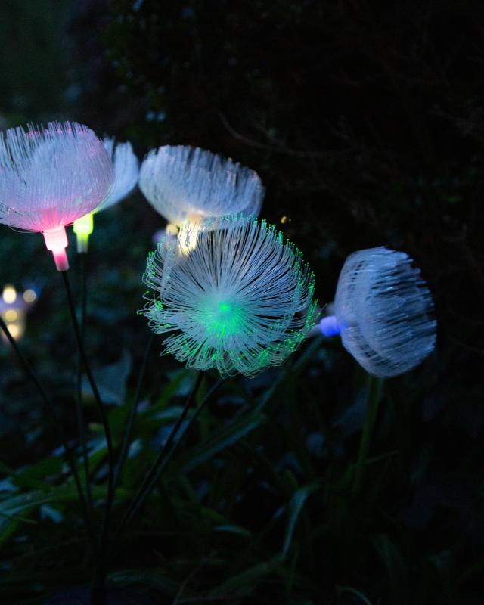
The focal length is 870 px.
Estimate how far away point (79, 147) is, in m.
0.476
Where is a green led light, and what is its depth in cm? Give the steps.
Pixel: (83, 231)
Opposite edges: (80, 253), (85, 214)
Span in the image = sqrt((85 - 80)^2 + (253 - 214)^2) = 39 px
True span: about 2.6 cm
Depth = focal length * true span / span in the image = 870 * 2.6 / 39 = 58.0 cm
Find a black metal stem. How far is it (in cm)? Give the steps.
Pixel: (108, 441)
Opposite edges: (65, 271), (101, 602)
Span in the image = sqrt((101 - 65)^2 + (602 - 271)^2) = 333 px
True span: about 20.4 cm
Depth = focal length * true span / span in the image = 870 * 20.4 / 333 = 53.3 cm
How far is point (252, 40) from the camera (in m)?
0.774
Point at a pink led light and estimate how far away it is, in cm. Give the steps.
Pixel: (57, 246)
Opposite edges: (53, 229), (63, 270)
Span in the image = sqrt((63 - 53)^2 + (270 - 229)^2) = 42 px
True span: about 2.4 cm
Depth = focal length * true span / span in the image = 870 * 2.4 / 42 = 49.7 cm
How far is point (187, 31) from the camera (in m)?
0.769
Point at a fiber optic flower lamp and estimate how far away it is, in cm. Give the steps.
Pixel: (231, 296)
Opposite edges: (147, 298), (314, 301)
Span in the image = sqrt((314 - 147)^2 + (301 - 298)^2) = 167 px
True span: about 9.2 cm
Depth = focal length * true span / span in the image = 870 * 9.2 / 167 = 47.9 cm
